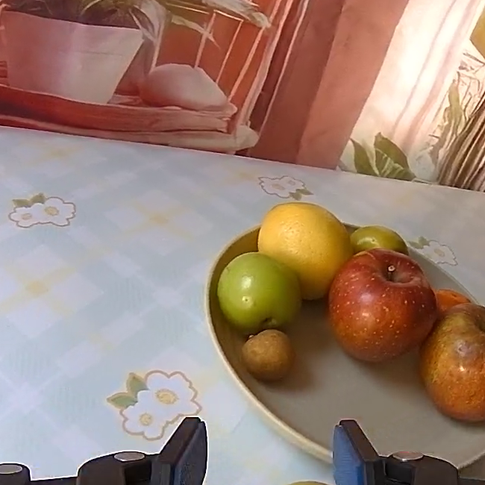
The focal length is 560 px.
Is the red apple near [380, 298] small enough across to fit a 100 millimetres opening? (Y/N)

Y

Could a parallel gripper set to 70 millimetres close around the green apple near [256, 288]? (Y/N)

Y

camera to the large yellow citrus near [306, 237] distance pls
I need it in mm.

As far as I can tell, the large yellow citrus near [306, 237] is 321 millimetres from the camera.

Could you work out the distance between the beige plate near [326, 389] and the large yellow citrus near [306, 237], in mm?

Measured in 3D, the distance from the beige plate near [326, 389] to the large yellow citrus near [306, 237] is 87 millimetres.

